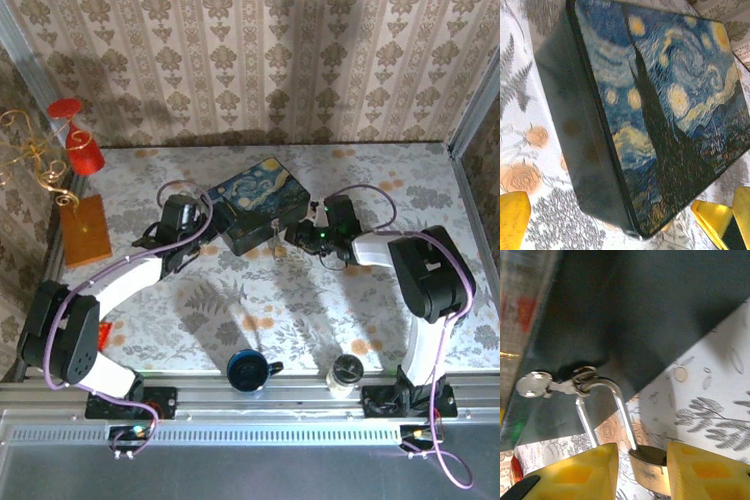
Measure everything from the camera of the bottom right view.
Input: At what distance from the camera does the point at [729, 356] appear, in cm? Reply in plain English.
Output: About 9.9 centimetres from the camera.
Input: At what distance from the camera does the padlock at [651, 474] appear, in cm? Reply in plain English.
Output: About 11.6 centimetres from the camera.
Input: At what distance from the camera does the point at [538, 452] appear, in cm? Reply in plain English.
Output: About 38.8 centimetres from the camera.
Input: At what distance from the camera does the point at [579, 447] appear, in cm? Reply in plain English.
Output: About 24.2 centimetres from the camera.
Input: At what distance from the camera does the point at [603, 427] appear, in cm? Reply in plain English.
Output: About 19.8 centimetres from the camera.
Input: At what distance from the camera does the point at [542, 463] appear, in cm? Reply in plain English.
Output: About 36.3 centimetres from the camera.
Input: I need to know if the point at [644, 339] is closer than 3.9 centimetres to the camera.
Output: nope
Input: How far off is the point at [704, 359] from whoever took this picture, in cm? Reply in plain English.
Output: Looks like 11.0 centimetres.
